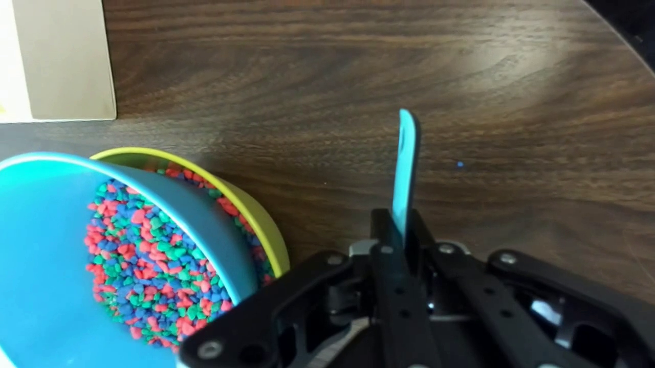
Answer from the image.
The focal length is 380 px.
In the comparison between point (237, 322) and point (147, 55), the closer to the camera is point (237, 322).
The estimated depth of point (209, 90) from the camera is 25.8 cm.
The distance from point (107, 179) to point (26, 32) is 10.0 cm.
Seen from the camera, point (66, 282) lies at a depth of 24.9 cm.
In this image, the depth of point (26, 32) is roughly 22.5 cm.
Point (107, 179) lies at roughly 22.7 cm from the camera.
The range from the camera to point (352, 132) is 23.0 cm.
